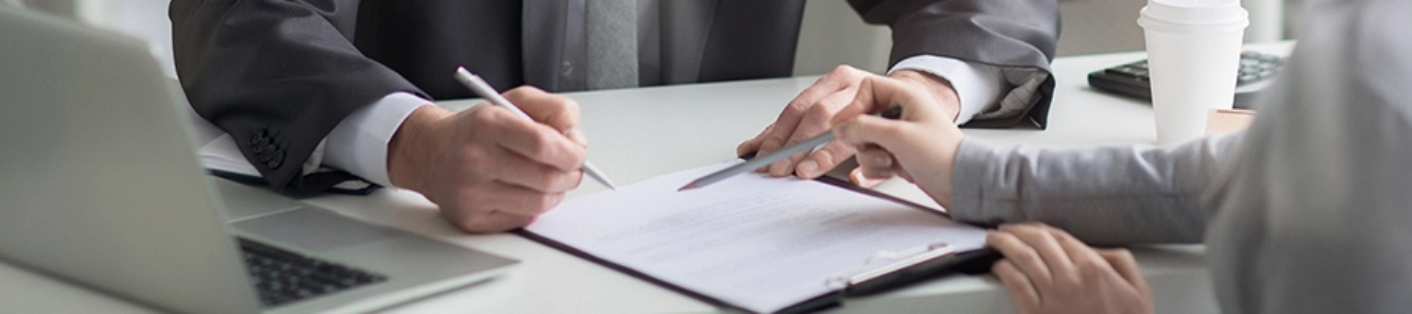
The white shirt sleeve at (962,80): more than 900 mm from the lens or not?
yes
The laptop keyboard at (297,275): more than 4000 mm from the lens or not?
no
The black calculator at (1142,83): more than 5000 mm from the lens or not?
no
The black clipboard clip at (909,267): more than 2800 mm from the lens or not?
no
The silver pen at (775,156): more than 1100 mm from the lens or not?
yes
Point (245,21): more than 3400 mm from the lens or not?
no
